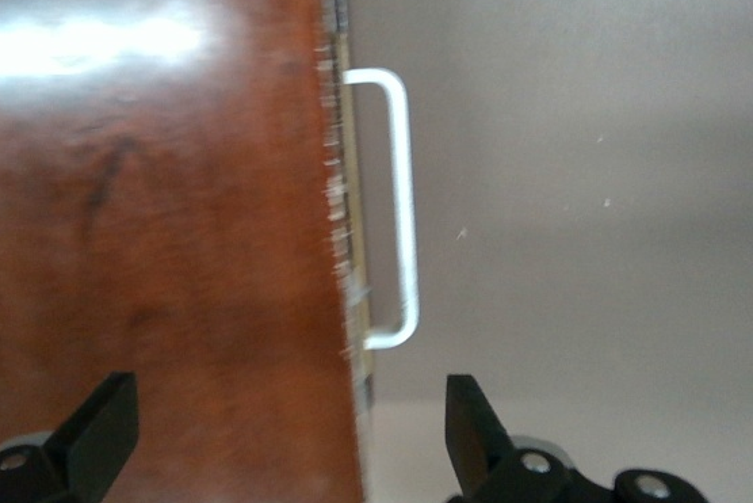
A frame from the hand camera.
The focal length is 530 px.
Is the handle on the left or right of the gripper as seen in the photo? -> right
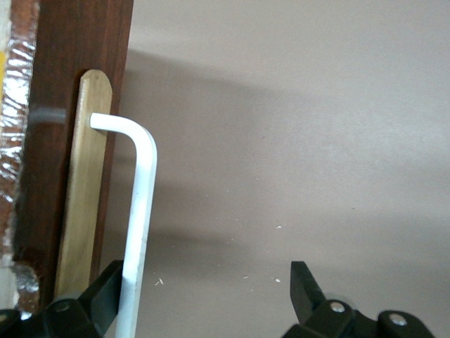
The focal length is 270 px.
Is the white handle on the left or right of the gripper as seen in the photo? -> left
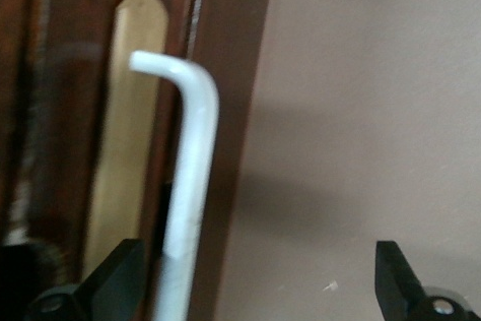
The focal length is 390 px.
Is the white handle on the left or right of the gripper as seen in the photo? -> left
